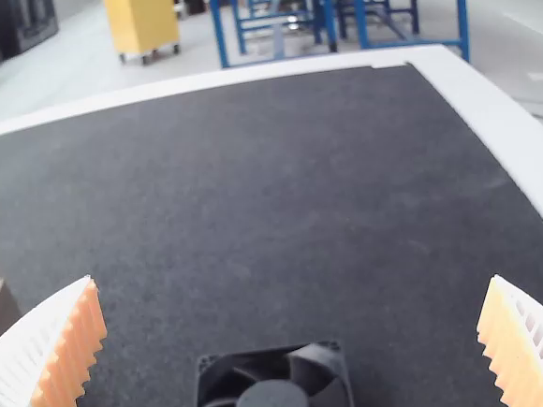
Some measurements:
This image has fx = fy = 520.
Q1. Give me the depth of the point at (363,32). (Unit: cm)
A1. About 296 cm.

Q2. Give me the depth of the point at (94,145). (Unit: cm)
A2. About 79 cm.

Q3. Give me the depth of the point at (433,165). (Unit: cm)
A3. About 55 cm.

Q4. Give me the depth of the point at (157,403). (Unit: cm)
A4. About 32 cm.

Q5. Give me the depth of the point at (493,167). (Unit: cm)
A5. About 53 cm.

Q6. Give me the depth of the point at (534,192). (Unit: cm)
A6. About 48 cm.

